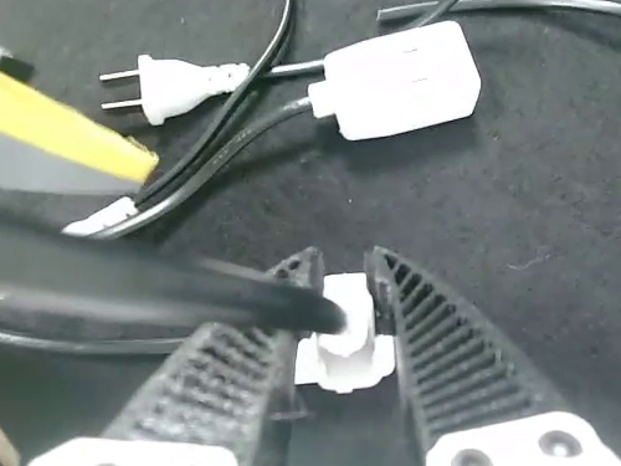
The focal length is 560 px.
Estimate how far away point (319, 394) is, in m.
0.177
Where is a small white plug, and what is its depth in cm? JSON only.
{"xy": [173, 85], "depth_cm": 20.0}
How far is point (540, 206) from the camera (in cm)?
19.2
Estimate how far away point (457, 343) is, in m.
0.099
